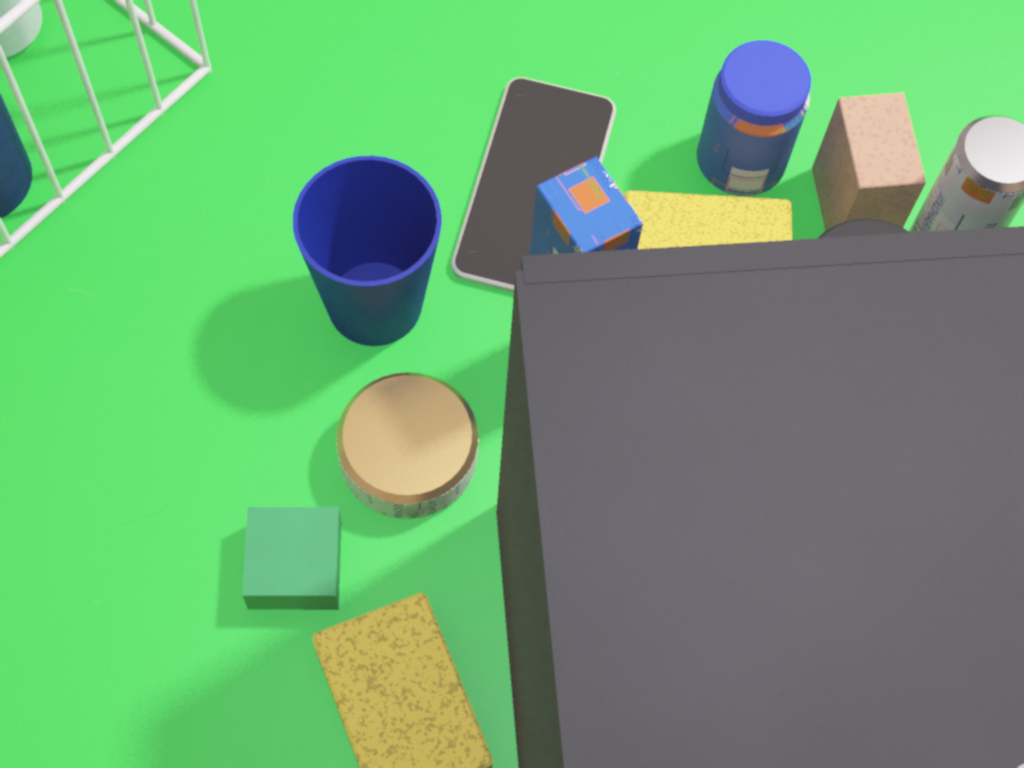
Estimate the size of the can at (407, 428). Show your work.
True size ≈ 8.8 cm
Endpoints: (407, 372), (407, 518)
Size in pixels = 518 − 372 = 146 px
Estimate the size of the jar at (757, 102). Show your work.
True size ≈ 10.7 cm
Endpoints: (728, 192), (778, 42)
Size in pixels = √((778 − 728)² + (192 − 42)²) = 158 px
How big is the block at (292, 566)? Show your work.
True size ≈ 5.9 cm
Endpoints: (292, 507), (292, 609)
Size in pixels = 609 − 507 = 102 px
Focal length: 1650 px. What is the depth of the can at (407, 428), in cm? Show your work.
Depth = focal length × true size ÷ size in pixels = 1650 × 8.8 ÷ 146 = 99.5 cm
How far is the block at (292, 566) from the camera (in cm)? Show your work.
Depth = focal length × true size ÷ size in pixels = 1650 × 5.9 ÷ 102 = 95.4 cm
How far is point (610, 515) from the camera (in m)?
0.67
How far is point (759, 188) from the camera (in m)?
1.09
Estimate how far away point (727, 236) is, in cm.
104.8
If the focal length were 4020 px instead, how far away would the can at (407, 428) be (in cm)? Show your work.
Depth = focal length × true size ÷ size in pixels = 4020 × 8.8 ÷ 146 = 242.3 cm
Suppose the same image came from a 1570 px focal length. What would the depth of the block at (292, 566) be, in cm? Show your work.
Depth = focal length × true size ÷ size in pixels = 1570 × 5.9 ÷ 102 = 90.8 cm
